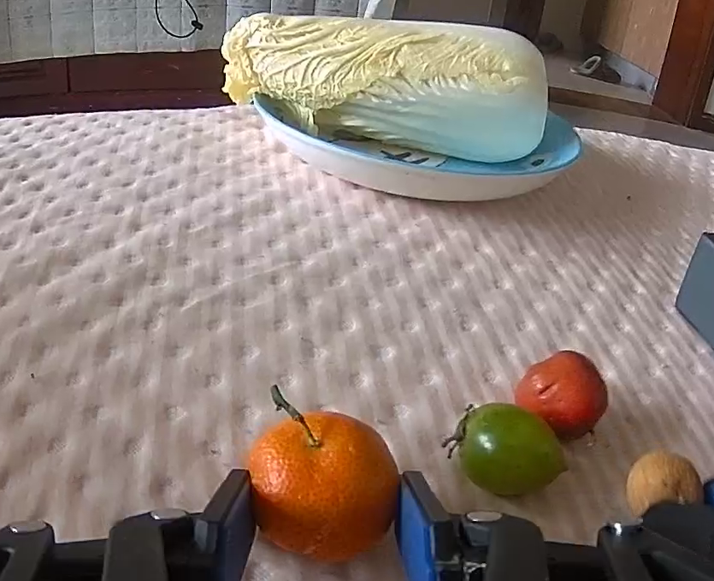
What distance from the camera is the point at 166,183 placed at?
0.326 metres

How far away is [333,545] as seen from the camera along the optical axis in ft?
0.443

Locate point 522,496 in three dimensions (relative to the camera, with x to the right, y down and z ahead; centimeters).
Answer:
(5.2, 6.3, 18.6)

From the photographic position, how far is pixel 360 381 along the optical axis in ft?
0.735

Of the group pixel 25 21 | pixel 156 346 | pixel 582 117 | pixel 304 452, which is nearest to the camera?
pixel 304 452

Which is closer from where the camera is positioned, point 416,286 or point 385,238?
point 416,286

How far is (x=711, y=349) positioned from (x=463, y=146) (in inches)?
7.10

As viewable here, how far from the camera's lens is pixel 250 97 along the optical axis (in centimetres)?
37.2

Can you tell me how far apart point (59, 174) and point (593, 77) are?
9.834 ft

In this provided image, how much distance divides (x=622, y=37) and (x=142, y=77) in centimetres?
251.7

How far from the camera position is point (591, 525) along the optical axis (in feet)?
0.586

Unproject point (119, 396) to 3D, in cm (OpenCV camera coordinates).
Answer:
(-7.8, 3.4, 19.9)

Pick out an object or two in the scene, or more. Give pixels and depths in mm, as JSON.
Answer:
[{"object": "orange tangerine", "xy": [323, 483], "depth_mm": 135}, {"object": "napa cabbage", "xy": [387, 84], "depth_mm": 345}, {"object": "red fruit", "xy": [560, 394], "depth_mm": 195}, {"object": "green fruit", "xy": [507, 449], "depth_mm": 177}, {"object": "blue plate", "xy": [413, 178], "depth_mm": 318}]

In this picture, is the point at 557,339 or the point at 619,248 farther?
the point at 619,248

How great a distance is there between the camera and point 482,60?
34.4cm

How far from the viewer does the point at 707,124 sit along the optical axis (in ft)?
8.022

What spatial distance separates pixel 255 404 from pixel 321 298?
66 mm

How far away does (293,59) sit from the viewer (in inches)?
13.73
